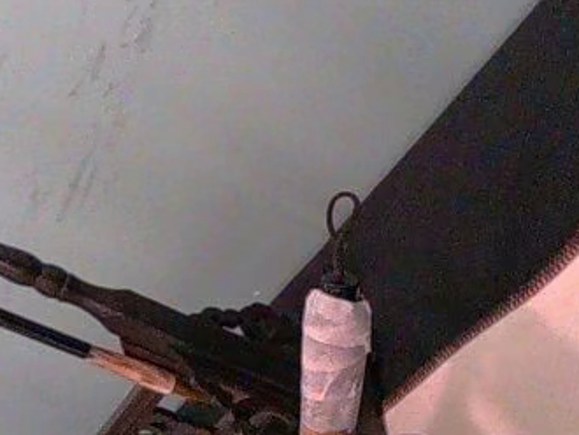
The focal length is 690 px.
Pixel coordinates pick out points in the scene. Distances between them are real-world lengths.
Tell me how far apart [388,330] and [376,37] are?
15.6 cm

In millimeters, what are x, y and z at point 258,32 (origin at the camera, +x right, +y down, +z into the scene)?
(-17, -99, 373)

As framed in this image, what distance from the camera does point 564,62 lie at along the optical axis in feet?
1.048

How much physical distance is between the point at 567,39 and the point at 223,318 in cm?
20.2

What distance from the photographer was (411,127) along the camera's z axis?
1.350 ft

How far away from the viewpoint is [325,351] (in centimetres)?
15.6

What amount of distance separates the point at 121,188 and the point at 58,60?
0.301 feet

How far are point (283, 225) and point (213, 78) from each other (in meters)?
0.114

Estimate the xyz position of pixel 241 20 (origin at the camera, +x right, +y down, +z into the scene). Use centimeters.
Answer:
(-2.6, -10.4, 36.9)

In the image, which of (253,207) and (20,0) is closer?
(20,0)

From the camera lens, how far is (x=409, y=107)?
15.87 inches

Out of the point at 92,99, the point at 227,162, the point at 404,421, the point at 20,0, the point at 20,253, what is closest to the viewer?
the point at 20,253

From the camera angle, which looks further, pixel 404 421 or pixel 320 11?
pixel 320 11

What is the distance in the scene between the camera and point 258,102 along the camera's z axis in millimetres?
401

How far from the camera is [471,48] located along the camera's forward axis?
1.249ft

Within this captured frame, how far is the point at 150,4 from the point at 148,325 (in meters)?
0.179

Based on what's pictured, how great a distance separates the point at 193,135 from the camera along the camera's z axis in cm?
41.4

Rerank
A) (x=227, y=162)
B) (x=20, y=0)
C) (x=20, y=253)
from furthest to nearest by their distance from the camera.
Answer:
(x=227, y=162) → (x=20, y=0) → (x=20, y=253)

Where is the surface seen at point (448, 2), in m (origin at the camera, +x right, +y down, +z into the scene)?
(0.082, -0.111, 0.365)

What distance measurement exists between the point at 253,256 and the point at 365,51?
0.541 ft

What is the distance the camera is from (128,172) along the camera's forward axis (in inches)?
16.94

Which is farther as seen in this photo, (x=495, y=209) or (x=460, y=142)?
(x=460, y=142)

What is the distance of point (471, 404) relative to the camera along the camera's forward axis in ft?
0.892
